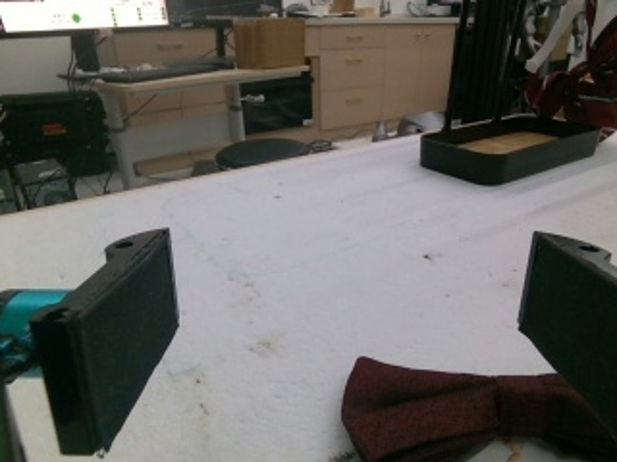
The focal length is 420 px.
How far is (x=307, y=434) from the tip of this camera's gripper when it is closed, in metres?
0.081

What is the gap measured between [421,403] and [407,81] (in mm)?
3462

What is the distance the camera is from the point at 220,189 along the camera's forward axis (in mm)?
400

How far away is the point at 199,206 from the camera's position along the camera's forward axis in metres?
0.362

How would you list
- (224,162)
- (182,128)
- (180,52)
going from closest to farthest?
1. (224,162)
2. (182,128)
3. (180,52)

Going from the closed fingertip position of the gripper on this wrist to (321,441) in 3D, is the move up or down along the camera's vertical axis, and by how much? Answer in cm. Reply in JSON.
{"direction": "down", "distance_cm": 7.0}

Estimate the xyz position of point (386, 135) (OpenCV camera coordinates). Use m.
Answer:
(0.516, -0.631, 2.766)

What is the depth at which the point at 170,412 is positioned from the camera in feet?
0.546

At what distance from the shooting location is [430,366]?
0.606ft

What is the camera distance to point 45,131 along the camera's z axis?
225.0cm

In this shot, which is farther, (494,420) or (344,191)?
(344,191)

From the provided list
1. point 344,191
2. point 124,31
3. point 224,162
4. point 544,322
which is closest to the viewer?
point 544,322

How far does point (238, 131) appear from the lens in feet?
6.747

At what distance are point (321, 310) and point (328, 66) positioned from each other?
9.572 ft

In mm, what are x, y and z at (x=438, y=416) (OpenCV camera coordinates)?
(43, 62, 139)

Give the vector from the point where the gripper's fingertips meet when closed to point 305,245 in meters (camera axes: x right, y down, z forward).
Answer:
(-0.011, 0.003, 0.179)

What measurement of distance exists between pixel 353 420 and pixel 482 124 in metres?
0.446

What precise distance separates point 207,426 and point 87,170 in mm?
2582

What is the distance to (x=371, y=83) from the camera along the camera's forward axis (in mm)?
3124

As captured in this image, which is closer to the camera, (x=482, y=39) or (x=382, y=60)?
(x=482, y=39)

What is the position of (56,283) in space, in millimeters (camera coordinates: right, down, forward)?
(-155, 33, 256)

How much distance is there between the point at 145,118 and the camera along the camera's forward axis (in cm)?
184.3

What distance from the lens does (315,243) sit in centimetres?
29.4

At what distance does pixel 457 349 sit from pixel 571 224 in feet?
0.597

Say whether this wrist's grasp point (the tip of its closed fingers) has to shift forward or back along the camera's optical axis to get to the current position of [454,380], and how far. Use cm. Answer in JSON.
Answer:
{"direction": "forward", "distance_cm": 4.0}

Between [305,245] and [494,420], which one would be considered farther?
[305,245]

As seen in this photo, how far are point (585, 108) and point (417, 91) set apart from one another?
10.158 ft
